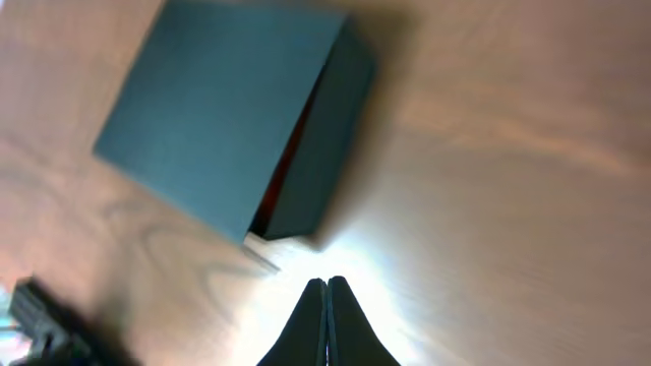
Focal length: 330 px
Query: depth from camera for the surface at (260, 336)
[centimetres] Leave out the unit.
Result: 34.4
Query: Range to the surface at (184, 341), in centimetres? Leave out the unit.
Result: 39.2
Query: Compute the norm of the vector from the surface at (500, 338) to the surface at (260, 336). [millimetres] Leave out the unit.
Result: 226
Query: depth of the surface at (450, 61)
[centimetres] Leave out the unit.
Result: 27.9
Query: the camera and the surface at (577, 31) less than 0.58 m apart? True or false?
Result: true
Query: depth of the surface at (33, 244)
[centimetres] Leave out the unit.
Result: 56.0
